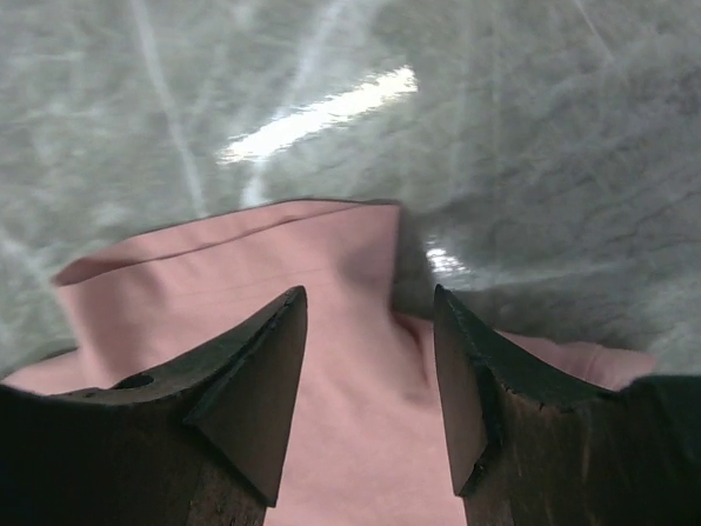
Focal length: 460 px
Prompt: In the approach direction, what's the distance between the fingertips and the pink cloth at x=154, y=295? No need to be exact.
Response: 3 cm

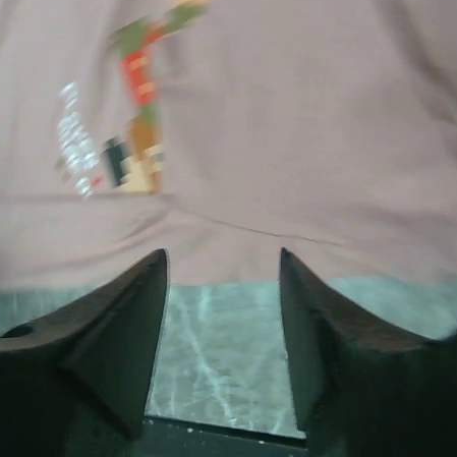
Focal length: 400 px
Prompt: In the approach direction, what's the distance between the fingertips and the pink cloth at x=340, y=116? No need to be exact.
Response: 13 cm

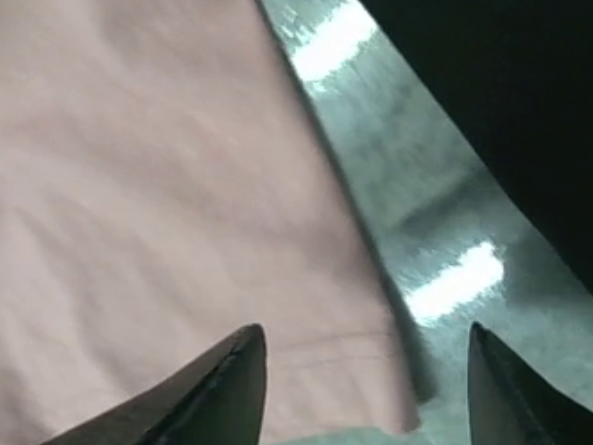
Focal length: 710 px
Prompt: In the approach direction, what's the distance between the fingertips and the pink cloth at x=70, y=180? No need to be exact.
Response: 5 cm

